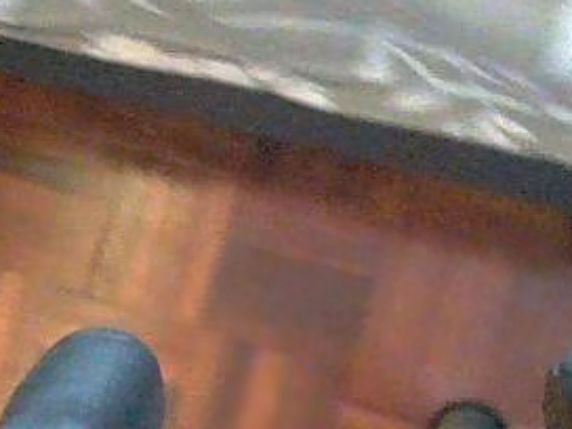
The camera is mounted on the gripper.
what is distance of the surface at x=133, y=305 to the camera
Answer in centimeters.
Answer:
70.6cm
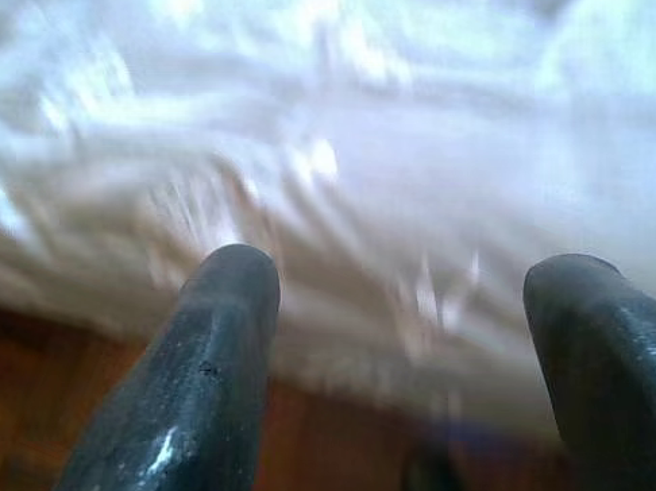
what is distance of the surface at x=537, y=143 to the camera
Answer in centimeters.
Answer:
28.3cm
